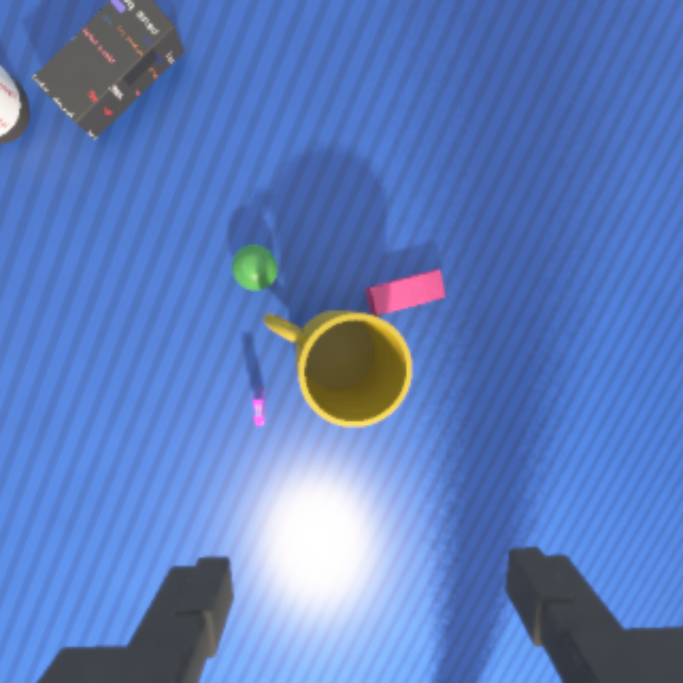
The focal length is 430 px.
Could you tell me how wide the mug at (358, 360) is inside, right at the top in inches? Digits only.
3.1
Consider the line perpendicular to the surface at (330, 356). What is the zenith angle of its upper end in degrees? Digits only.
0
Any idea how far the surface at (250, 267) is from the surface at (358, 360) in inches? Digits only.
5.5
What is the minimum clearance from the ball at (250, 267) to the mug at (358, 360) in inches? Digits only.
1.1
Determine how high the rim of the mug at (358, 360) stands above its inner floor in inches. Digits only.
4.2
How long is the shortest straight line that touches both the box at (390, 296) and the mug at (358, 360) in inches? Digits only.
0.3
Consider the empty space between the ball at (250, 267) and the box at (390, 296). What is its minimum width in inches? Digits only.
3.4
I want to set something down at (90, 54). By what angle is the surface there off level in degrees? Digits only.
0
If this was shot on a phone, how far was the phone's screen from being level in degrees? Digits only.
10
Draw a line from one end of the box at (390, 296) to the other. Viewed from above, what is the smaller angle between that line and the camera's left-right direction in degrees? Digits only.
14
